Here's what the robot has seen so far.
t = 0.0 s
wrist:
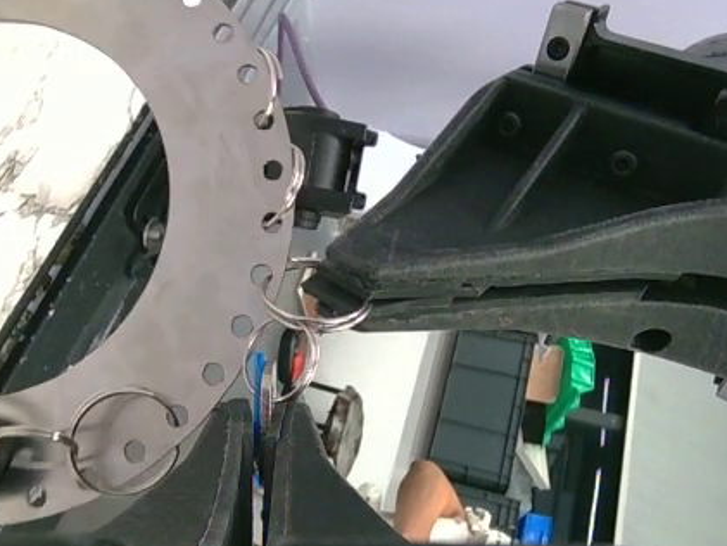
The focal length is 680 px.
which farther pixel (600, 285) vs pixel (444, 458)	pixel (444, 458)
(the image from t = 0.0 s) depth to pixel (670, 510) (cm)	277
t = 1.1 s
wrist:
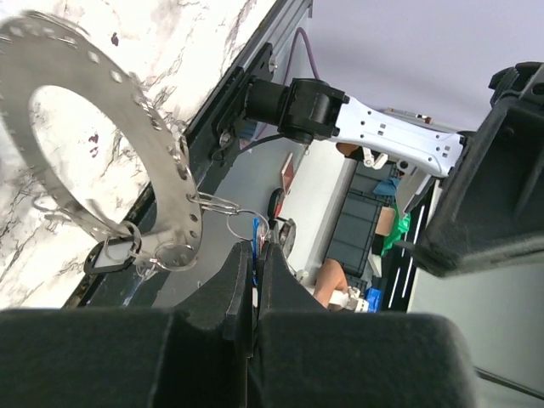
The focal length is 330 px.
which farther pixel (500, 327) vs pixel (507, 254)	pixel (500, 327)
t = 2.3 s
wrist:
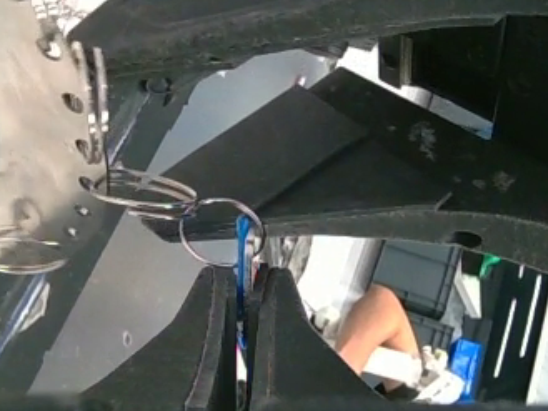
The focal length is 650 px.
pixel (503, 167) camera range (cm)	16
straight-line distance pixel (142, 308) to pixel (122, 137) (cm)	21
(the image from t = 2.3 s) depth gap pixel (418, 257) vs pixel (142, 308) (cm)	192
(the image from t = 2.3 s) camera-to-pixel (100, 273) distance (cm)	50
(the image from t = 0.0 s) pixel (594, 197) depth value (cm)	17
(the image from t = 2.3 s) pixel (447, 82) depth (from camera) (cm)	18
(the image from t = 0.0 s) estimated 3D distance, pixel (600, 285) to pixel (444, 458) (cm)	245
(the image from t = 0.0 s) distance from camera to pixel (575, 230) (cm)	15
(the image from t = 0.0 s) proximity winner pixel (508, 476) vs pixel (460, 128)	pixel (460, 128)
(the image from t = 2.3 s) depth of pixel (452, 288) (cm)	251
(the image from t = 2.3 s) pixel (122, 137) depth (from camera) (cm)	46
